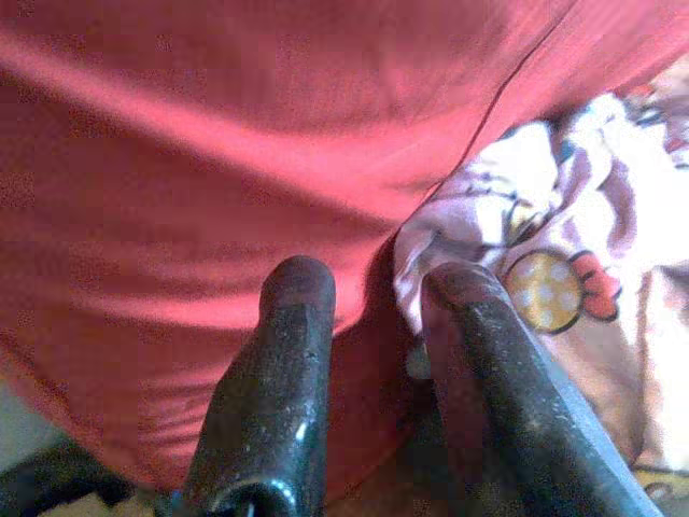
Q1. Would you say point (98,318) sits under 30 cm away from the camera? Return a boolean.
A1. True

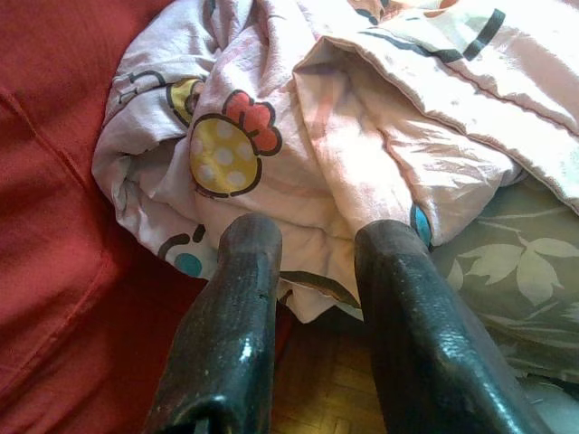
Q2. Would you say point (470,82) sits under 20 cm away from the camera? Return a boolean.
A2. False

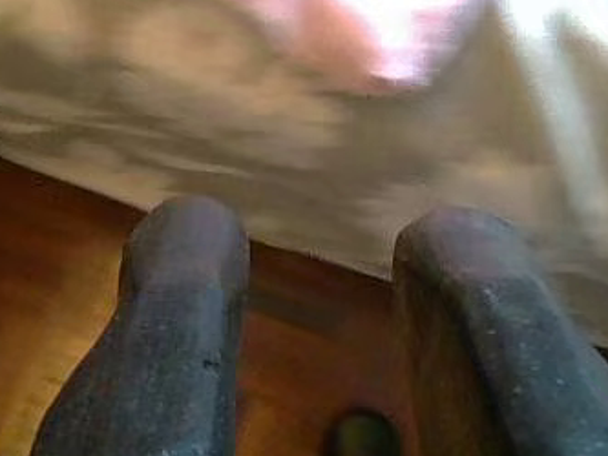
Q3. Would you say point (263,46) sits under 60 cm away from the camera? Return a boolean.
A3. True

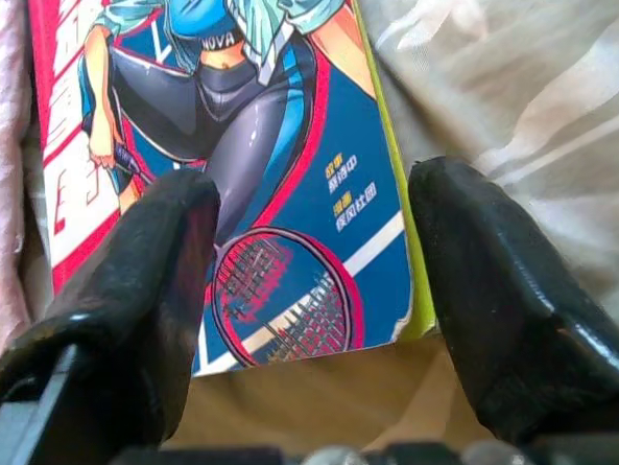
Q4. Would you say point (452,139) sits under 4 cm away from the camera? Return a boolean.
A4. False

